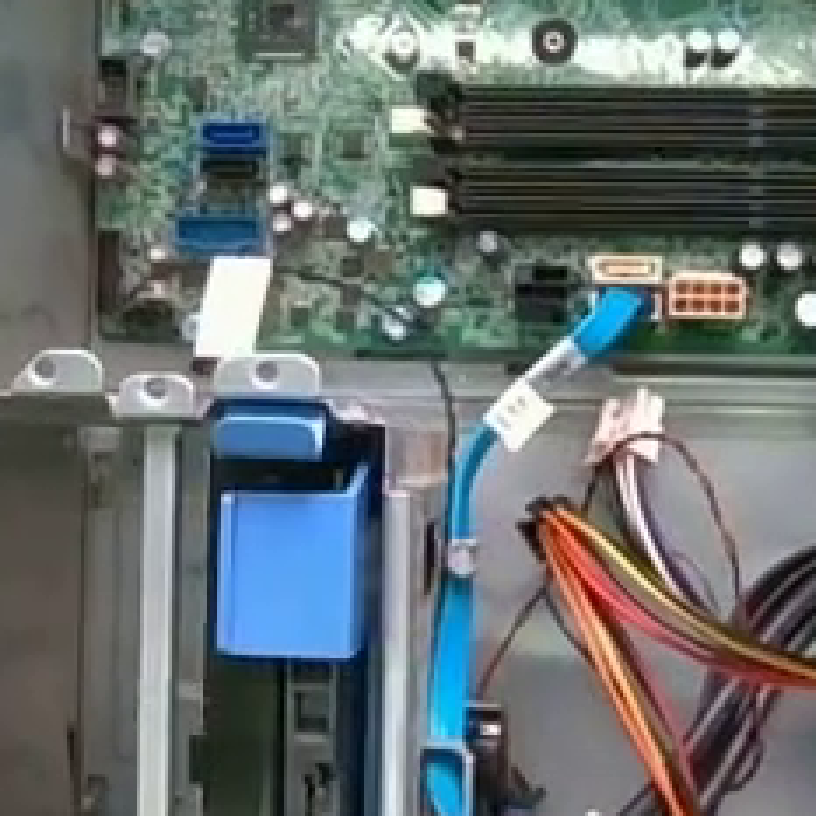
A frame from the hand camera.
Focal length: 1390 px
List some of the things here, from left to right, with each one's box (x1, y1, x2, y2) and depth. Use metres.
blue plastic latch: [210, 403, 329, 462], 0.215 m
metal drive bracket: [210, 354, 322, 403], 0.222 m
blue plastic latch: [214, 466, 368, 662], 0.220 m

